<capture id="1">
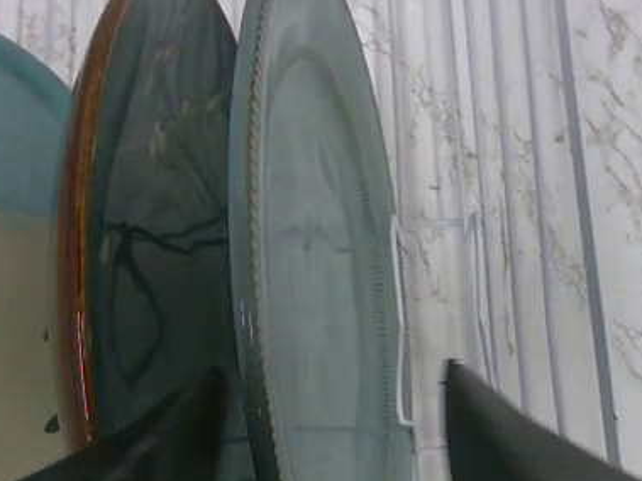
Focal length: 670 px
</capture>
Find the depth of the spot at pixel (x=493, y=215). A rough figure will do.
~36 centimetres.
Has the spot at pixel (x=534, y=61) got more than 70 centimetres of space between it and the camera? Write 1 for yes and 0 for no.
0
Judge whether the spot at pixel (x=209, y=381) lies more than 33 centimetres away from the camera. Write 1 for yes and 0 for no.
0
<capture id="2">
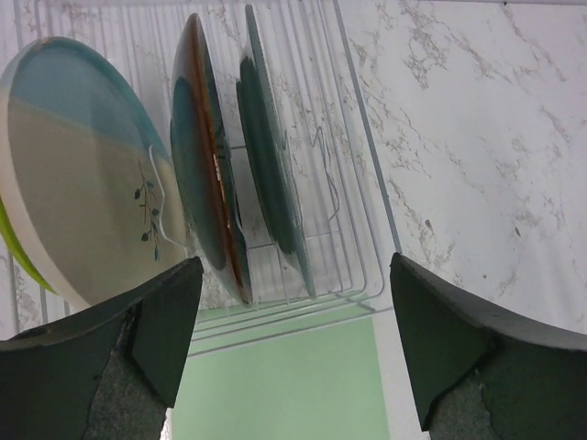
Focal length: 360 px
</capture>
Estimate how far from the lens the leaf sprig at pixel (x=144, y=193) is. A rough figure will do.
~32 centimetres.
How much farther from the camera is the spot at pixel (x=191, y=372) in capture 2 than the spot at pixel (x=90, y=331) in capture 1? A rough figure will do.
23 centimetres.
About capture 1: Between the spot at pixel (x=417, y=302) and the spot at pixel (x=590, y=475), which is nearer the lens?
The spot at pixel (x=590, y=475).
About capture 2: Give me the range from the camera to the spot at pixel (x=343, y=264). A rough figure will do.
~41 centimetres.
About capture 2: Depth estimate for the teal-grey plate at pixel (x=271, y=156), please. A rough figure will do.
~19 centimetres.
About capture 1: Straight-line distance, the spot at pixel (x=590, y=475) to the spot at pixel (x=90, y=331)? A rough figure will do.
~9 centimetres.
